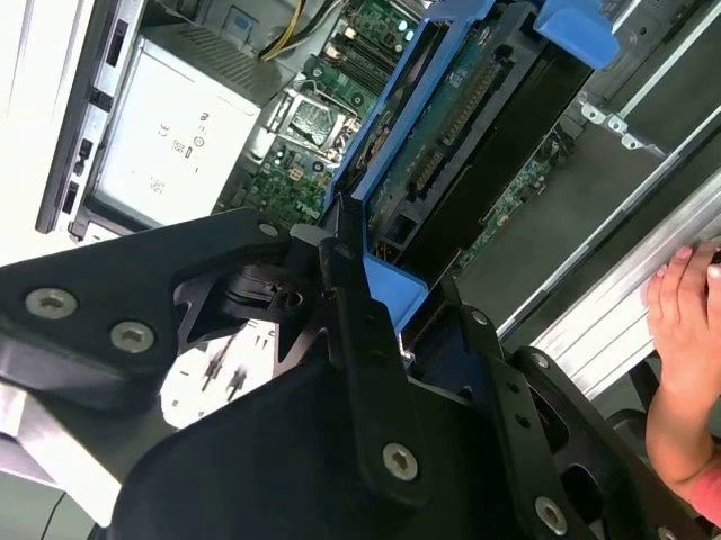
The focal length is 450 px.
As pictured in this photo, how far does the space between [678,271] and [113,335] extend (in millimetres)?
579

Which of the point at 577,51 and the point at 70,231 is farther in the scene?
the point at 70,231

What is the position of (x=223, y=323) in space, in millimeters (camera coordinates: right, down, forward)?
(-31, 13, 104)

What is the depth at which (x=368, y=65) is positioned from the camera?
0.389 metres

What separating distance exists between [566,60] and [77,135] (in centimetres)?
28.9

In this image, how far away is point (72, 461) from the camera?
0.060 m

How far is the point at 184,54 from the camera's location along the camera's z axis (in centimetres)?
27.5

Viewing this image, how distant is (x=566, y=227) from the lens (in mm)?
354

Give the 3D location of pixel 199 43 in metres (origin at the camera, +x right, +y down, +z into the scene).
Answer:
(-0.113, -0.160, 0.316)

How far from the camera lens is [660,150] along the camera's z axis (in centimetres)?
28.7

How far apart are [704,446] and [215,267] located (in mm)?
777

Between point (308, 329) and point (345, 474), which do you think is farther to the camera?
point (308, 329)

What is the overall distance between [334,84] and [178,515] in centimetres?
40.2

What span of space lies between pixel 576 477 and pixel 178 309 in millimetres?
92

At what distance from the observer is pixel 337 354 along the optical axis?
0.080m

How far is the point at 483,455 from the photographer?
8.0cm

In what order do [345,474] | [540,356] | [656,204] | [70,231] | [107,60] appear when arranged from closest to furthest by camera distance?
[345,474] < [540,356] < [107,60] < [656,204] < [70,231]

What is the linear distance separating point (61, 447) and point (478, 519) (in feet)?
0.200

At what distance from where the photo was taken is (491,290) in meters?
0.412

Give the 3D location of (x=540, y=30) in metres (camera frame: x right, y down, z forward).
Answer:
(0.041, -0.054, 0.100)

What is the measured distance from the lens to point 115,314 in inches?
2.66

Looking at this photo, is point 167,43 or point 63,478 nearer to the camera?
point 63,478

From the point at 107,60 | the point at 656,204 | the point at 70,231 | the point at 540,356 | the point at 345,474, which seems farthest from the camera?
the point at 70,231
